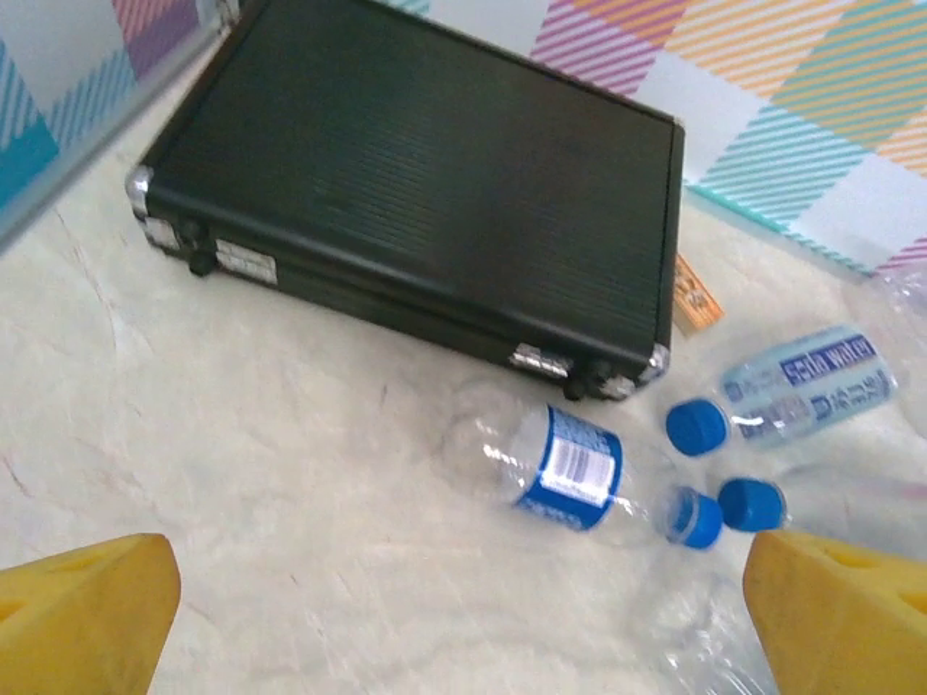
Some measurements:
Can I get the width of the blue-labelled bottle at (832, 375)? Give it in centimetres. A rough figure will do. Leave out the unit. 5
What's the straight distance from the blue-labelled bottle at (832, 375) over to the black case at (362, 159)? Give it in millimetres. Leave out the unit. 302
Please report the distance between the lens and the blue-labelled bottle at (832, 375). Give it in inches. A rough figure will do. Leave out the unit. 13
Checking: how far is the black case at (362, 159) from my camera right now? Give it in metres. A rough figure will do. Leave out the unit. 0.31
